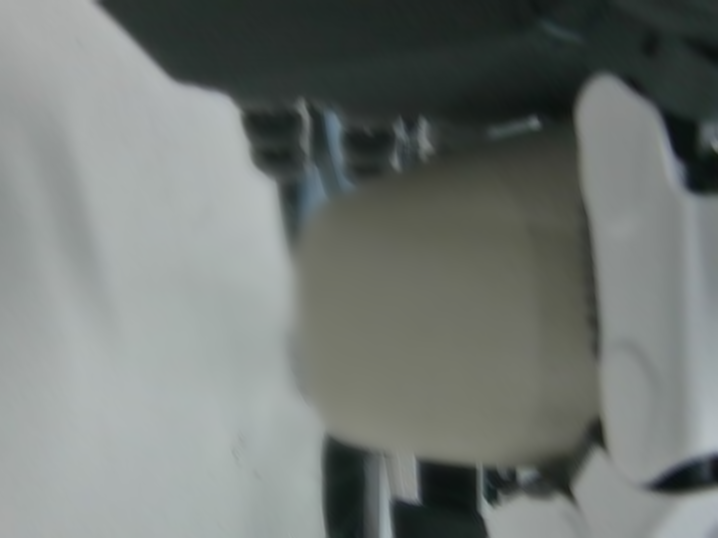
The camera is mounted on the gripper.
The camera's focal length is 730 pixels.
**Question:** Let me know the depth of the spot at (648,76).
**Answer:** 7.4 centimeters

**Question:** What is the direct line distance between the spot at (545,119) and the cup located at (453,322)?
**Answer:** 3.5 centimeters

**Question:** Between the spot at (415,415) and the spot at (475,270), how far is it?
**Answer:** 2.6 centimeters

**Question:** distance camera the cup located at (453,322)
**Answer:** 10.9 centimeters

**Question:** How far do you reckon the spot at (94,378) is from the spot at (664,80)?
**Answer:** 33.8 centimeters

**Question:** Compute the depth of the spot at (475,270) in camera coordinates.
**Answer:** 10.8 centimeters

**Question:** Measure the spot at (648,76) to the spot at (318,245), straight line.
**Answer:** 6.3 centimeters

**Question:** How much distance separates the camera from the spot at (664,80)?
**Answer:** 7.2 centimeters

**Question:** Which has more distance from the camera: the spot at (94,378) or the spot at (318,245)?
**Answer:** the spot at (94,378)

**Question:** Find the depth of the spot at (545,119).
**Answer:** 11.5 centimeters

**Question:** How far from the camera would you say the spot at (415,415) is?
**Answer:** 11.6 centimeters

